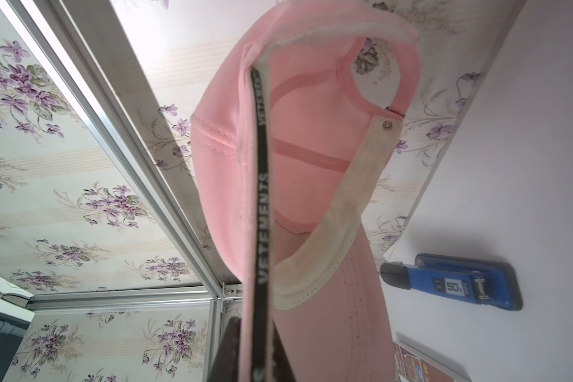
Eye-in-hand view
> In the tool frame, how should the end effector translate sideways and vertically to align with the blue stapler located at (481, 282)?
right 19.8 cm; down 7.8 cm
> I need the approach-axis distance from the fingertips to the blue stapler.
9.4 cm
